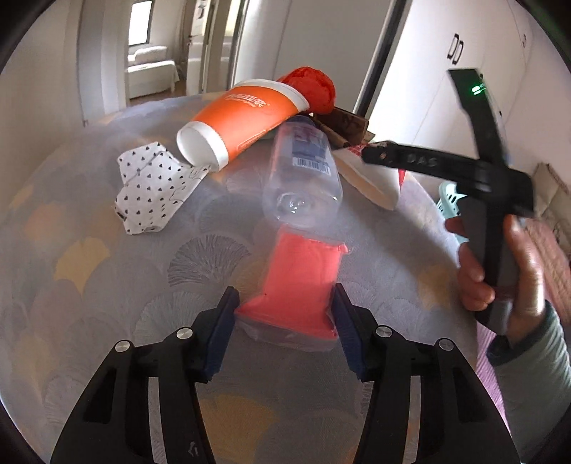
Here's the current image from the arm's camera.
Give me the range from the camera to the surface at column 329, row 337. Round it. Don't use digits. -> eleven centimetres
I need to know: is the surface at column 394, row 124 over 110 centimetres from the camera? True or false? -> false
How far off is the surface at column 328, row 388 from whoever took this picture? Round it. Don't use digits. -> eleven centimetres
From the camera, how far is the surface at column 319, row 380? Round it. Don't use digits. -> eleven centimetres
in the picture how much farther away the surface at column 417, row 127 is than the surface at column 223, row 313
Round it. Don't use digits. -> fifty-six centimetres
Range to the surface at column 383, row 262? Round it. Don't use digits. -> seventeen centimetres
